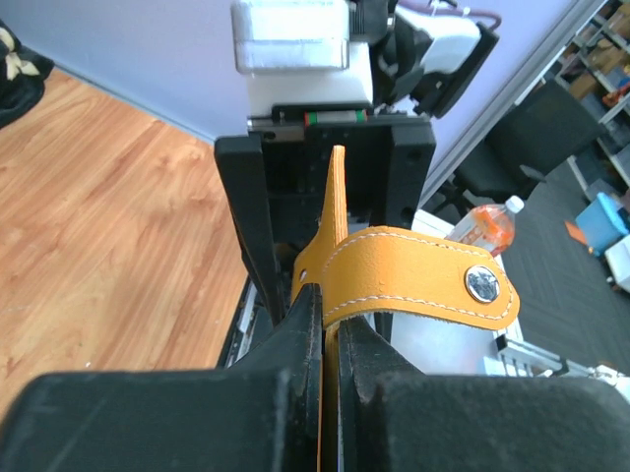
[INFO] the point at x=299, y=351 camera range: 8.8cm
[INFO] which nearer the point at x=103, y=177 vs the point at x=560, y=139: The point at x=103, y=177
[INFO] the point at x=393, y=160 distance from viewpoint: 20.0cm
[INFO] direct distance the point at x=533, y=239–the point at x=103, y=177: 330.6cm
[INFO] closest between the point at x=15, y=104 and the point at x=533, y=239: The point at x=15, y=104
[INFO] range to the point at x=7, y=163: 60.9cm
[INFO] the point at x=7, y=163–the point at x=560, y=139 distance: 248.3cm
